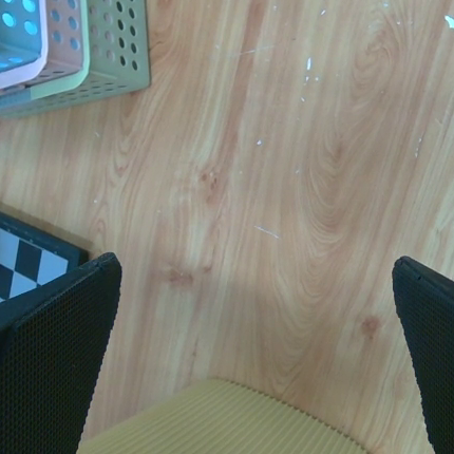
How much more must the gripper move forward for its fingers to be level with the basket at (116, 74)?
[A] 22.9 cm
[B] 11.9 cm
[A] 22.9 cm
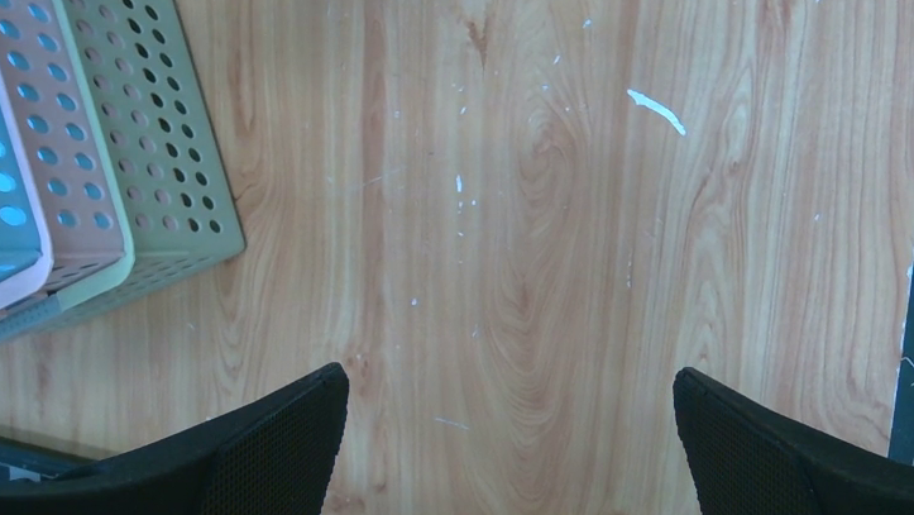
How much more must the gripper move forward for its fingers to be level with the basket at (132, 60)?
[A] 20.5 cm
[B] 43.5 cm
[A] 20.5 cm
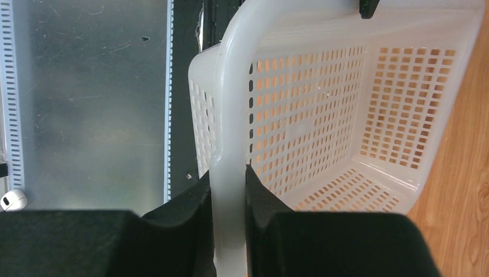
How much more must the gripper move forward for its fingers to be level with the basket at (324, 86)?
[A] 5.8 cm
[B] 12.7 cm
[B] 12.7 cm
